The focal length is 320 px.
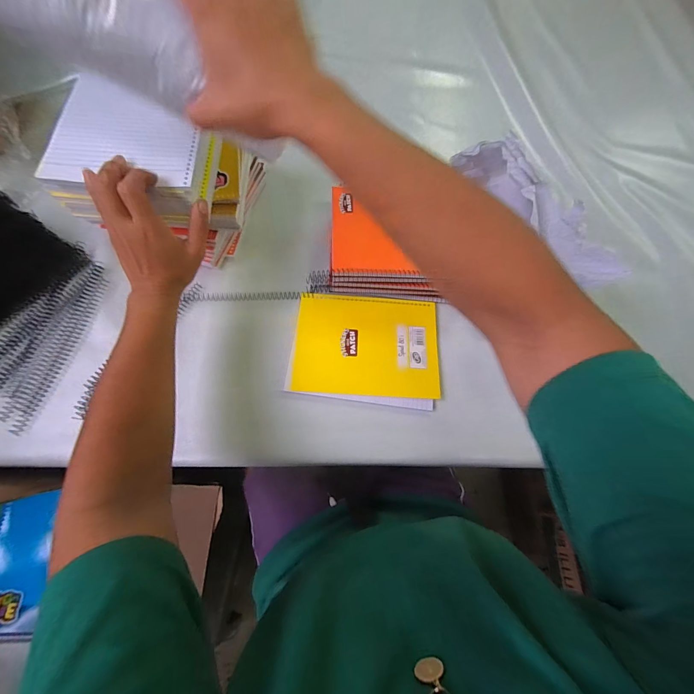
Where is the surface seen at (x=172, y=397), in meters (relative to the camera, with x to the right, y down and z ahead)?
(-0.178, 0.051, 0.327)

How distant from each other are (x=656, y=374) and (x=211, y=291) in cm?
48.0

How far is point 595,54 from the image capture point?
2.335 ft

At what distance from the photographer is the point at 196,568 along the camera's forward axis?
53.1 centimetres

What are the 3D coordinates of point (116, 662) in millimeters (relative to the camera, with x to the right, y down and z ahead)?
(-122, 168, 171)

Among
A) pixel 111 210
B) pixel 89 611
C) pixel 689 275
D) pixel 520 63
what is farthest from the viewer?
pixel 520 63

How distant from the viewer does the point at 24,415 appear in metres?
0.394

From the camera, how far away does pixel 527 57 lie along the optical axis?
2.294ft

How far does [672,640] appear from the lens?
0.480ft

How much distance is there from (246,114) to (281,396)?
29.9cm

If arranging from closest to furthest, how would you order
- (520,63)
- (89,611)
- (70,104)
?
(89,611)
(70,104)
(520,63)

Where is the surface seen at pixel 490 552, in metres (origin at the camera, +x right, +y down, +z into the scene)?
(0.117, 0.167, 0.261)

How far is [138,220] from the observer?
310 mm

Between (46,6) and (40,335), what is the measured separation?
0.371 m

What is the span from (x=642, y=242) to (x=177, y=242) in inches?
27.78

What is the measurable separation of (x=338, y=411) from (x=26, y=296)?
1.491 feet

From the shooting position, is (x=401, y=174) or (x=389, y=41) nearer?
(x=401, y=174)

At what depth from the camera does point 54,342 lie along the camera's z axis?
428 millimetres

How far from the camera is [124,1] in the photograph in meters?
0.202

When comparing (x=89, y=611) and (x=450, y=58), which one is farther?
(x=450, y=58)

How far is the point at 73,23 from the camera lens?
0.211m

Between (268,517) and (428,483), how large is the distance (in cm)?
26.5

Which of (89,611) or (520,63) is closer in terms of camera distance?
(89,611)
